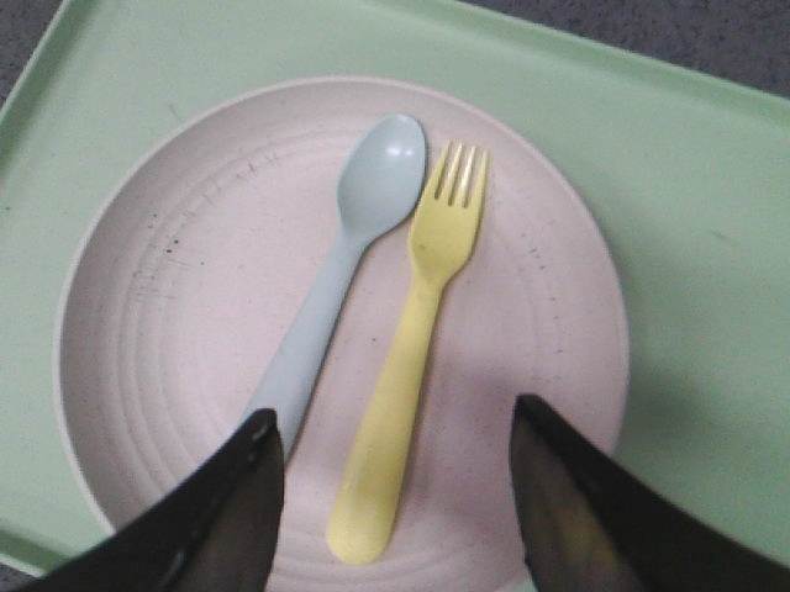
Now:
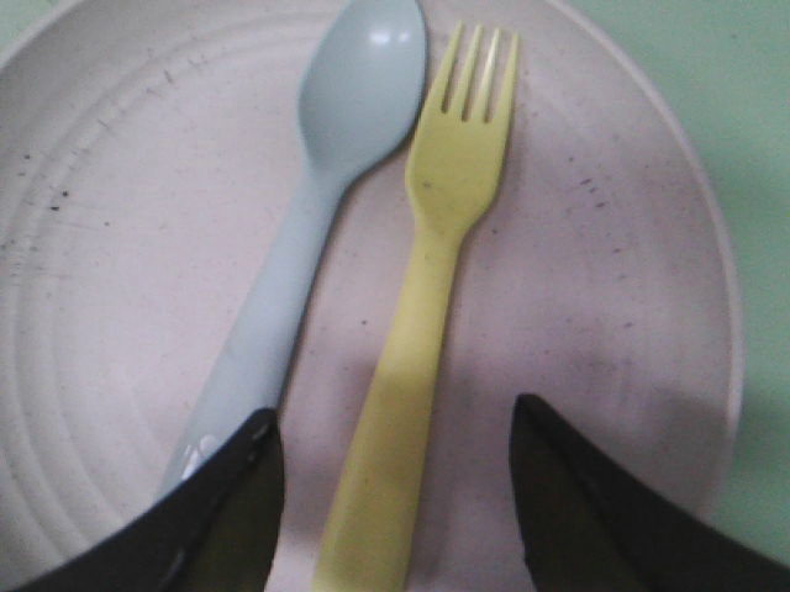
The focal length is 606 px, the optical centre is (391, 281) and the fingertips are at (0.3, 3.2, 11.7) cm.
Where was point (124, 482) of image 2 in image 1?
[201, 441]
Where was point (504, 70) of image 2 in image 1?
[478, 173]
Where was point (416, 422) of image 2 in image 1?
[407, 410]
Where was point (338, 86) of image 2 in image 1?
[365, 179]
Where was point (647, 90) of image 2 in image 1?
[570, 193]
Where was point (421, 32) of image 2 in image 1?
[422, 146]
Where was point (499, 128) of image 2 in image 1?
[473, 211]
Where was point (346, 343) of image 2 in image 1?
[361, 353]
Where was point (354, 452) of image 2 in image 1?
[363, 428]
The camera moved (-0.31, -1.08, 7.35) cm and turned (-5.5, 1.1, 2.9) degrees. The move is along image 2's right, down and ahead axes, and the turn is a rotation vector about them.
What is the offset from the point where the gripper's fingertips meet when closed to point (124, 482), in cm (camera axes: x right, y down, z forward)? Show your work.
Match in image 1: (201, 441)
Lens distortion: small
Without the rotation = (201, 441) rotated by (5.5, -1.1, -2.9) degrees = (199, 390)
Parallax in y = 390 - 482 = -92 px
Pixels from centre = 390 - 281 = 109 px
Depth = (focal length × move down - pixels from centre × move ahead) / parallax = (606 × (-1.08) - 109 × 7.35) / (-92) = (-654.48 - 801.15) / (-92) = -1455.63 / (-92) = 15.8 cm
Right of the camera = (x - centre x) × depth / focal length = (124 - 391) × 15.8 / 606 = -7.0 cm
Down from the camera = (y - centre y) × depth / focal length = (482 - 281) × 15.8 / 606 = 5.2 cm
Offset = (right, down, depth) - fingertips = (-7.0, 5.2, 15.8) - (0.3, 3.2, 11.7) = (-7.3, 2.0, 4.1) cm
If I closed now, would that point be between the fingertips? no
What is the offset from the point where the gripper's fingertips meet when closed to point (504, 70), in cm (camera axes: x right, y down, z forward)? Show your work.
Match in image 1: (478, 173)
Lens distortion: small
Without the rotation = (478, 173) rotated by (5.5, -1.1, -2.9) degrees = (461, 108)
Parallax in x = 461 - 504 = -43 px
Pixels from centre = 461 - 391 = 70 px
Depth = (focal length × move right - pixels from centre × move ahead) / parallax = (606 × (-0.31) - 70 × 7.35) / (-43) = (-187.86 - 514.5) / (-43) = -702.36 / (-43) = 16.3 cm
Right of the camera = (x - centre x) × depth / focal length = (504 - 391) × 16.3 / 606 = 3.0 cm
Down from the camera = (y - centre y) × depth / focal length = (70 - 281) × 16.3 / 606 = -5.7 cm
Offset = (right, down, depth) - fingertips = (3.0, -5.7, 16.3) - (0.3, 3.2, 11.7) = (2.7, -8.9, 4.6) cm
If I closed now, would that point be between the fingertips? no
